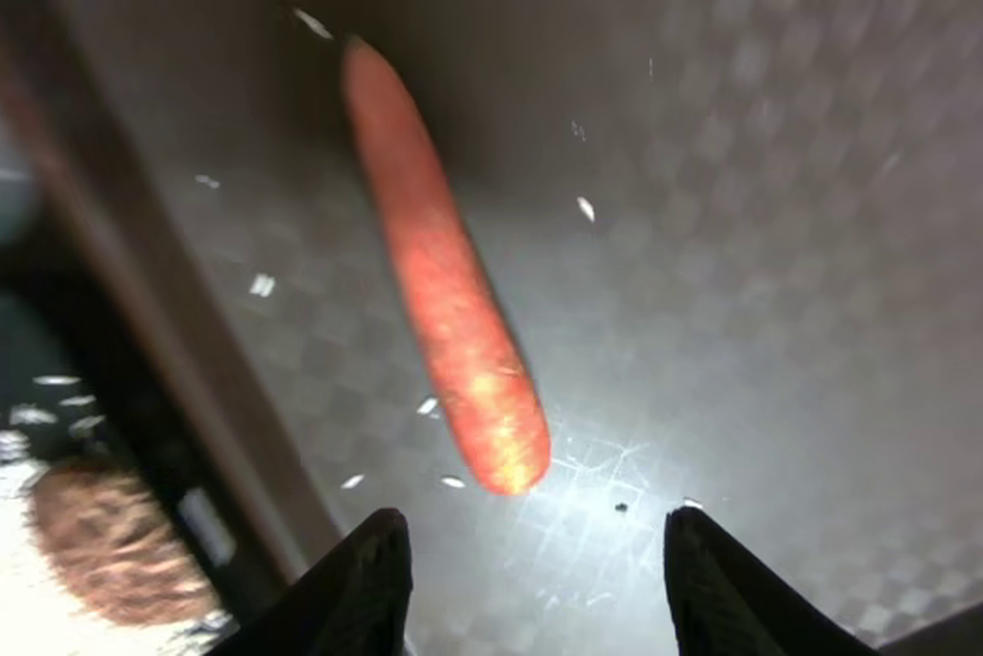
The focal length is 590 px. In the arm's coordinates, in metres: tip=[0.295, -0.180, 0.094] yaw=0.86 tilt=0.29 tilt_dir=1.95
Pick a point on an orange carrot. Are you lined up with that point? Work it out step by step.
Orange carrot: pixel (486, 394)
Spot straight below the gripper: (499, 395)
Error right in the picture ≈ -0.003 m
Error up in the picture ≈ 0.001 m
Picture right, in the arm's axes = (cos(yaw), sin(yaw)) = (cos(0.86), sin(0.86)) = (0.652, 0.758)
Picture up, in the arm's axes = (-sin(yaw), cos(yaw)) = (-0.758, 0.652)
Move = error right · picture right + error up · picture up = -0.003 · (0.652, 0.758) + 0.001 · (-0.758, 0.652) = (-0.003, -0.002) m
Goal = tip + move = (0.295, -0.180) + (-0.003, -0.002) = (0.292, -0.182) m
Distance to move = √((-0.003)² + (-0.002)²) = 0.004 m
Lined up (within 0.02 m)? 0.004 < 0.02, so yes
